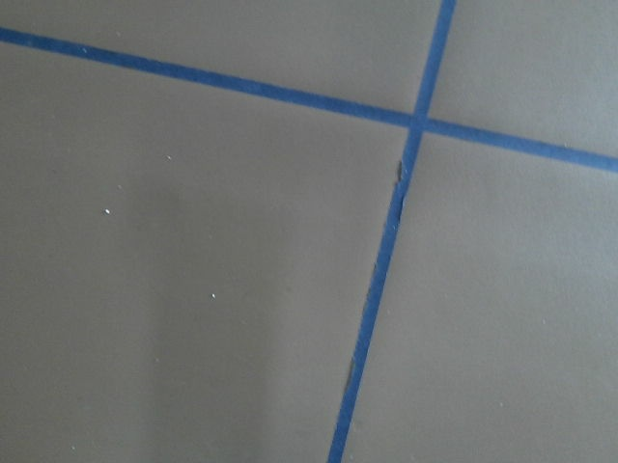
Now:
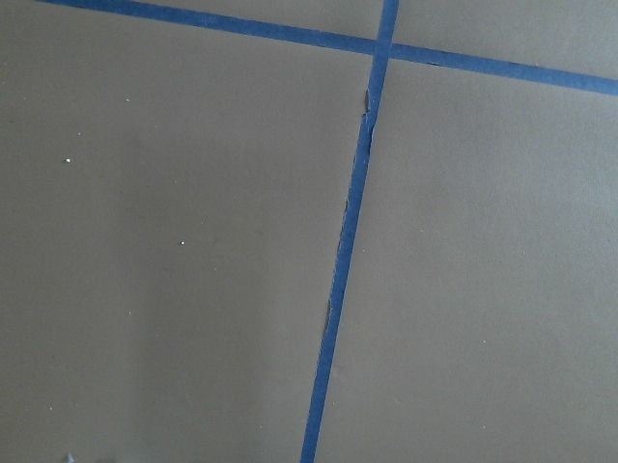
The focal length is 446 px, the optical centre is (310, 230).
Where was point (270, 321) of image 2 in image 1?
[295, 374]
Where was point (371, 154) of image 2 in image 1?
[401, 221]
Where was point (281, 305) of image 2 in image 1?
[306, 359]
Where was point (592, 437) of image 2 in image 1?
out of view
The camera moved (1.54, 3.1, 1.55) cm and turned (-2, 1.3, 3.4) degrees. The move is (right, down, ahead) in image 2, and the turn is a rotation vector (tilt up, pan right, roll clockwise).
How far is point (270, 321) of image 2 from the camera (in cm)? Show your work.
Same point in image 1: (295, 374)
Lens distortion: small
With the camera's turn undone = (295, 374) rotated by (2, -1.3, -3.4) degrees = (293, 358)
Shift in y = 358 - 321 = 37 px
Pixels from centre = 358 - 230 = 128 px
Depth = (focal length * move down - pixels from centre * move ahead) / shift = (446 * 3.1 - 128 * 1.55) / 37 = (1382.6 - 198.4) / 37 = 1184.2 / 37 = 32.0 cm
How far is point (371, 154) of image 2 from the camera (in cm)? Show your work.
Same point in image 1: (401, 221)
Lens distortion: small
With the camera's turn undone = (401, 221) rotated by (2, -1.3, -3.4) degrees = (389, 200)
Shift in y = 200 - 154 = 46 px
Pixels from centre = 200 - 230 = -30 px
Depth = (focal length * move down - pixels from centre * move ahead) / shift = (446 * 3.1 - (-30) * 1.55) / 46 = (1382.6 - (-46.5)) / 46 = 1429.1 / 46 = 31.1 cm
